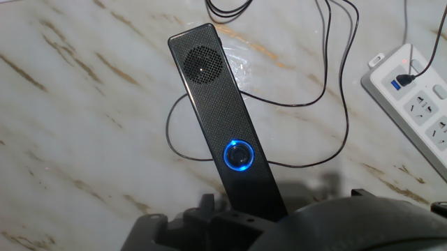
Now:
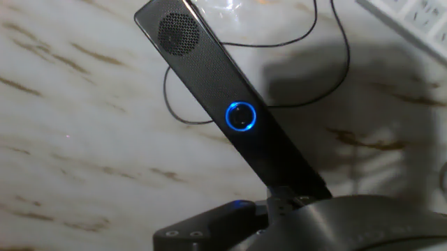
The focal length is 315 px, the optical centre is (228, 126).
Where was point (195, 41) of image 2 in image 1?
[217, 75]
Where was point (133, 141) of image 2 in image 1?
[118, 161]
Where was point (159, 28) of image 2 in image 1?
[187, 55]
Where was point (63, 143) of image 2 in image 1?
[46, 144]
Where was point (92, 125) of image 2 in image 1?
[84, 134]
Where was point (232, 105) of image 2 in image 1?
[233, 142]
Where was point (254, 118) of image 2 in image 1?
[251, 160]
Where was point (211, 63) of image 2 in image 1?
[225, 98]
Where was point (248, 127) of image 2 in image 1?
[243, 168]
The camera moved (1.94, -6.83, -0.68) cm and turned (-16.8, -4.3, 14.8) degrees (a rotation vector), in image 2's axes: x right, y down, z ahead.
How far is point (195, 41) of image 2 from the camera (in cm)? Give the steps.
In image 1: (217, 75)
Lens distortion: small
Without the rotation = (217, 75) rotated by (16.8, 4.3, -14.8) degrees = (214, -24)
Parallax in y = -24 − 41 = -65 px
Pixels from centre = -24 − 126 = -150 px
Depth = (focal length × move down − pixels from centre × move ahead) ÷ parallax = (315 × (-6.83) − (-150) × (-0.68)) ÷ (-65) = (-2151.45 − 102) ÷ (-65) = -2253.45 ÷ (-65) = 34.7 cm
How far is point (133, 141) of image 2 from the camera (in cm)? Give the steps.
In image 1: (118, 161)
Lens distortion: small
Without the rotation = (118, 161) rotated by (16.8, 4.3, -14.8) degrees = (144, 93)
Parallax in y = 93 − 141 = -48 px
Pixels from centre = 93 − 126 = -33 px
Depth = (focal length × move down − pixels from centre × move ahead) ÷ parallax = (315 × (-6.83) − (-33) × (-0.68)) ÷ (-48) = (-2151.45 − 22.44) ÷ (-48) = -2173.89 ÷ (-48) = 45.3 cm
